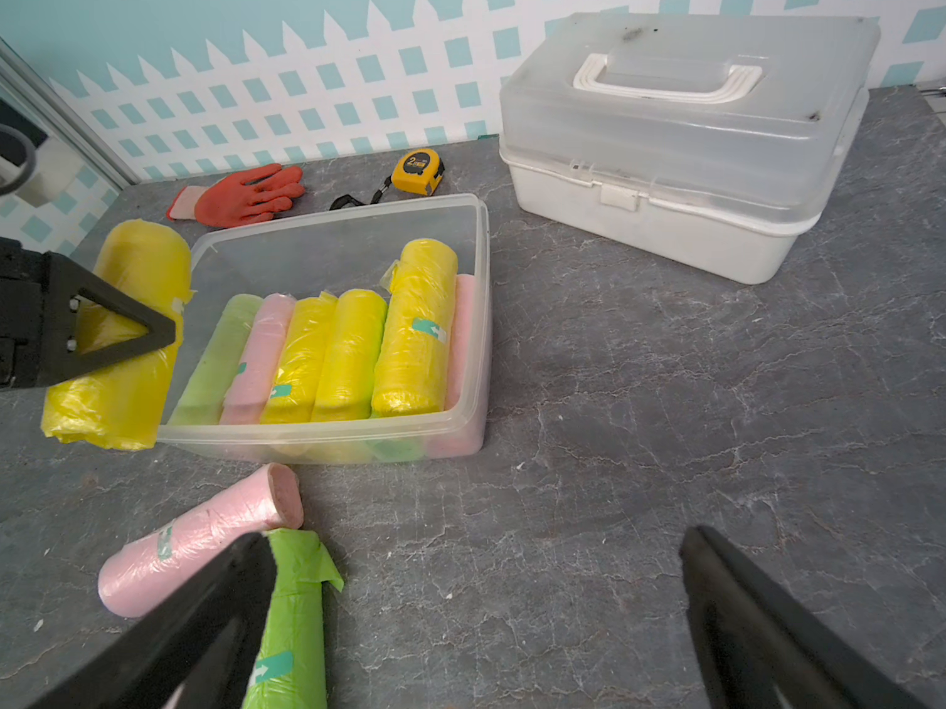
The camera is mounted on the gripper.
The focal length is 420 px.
* **hand lateral shift for the pink roll at 165,558 (centimetres; positive means right):** -22.2
* **the green roll at 287,686 forward distance from tips along the gripper's pointing direction (centimetres):** 6.9
* **range to the yellow roll at 413,362 from gripper tips (centimetres):** 19.4
* **the green roll at 287,686 left or right of hand:** left
* **Wrist image vertical direction from the tool axis for the green roll at 287,686:** down
* **jaw tips to the pink roll at 165,558 forward along the tool axis (centimetres):** 13.6
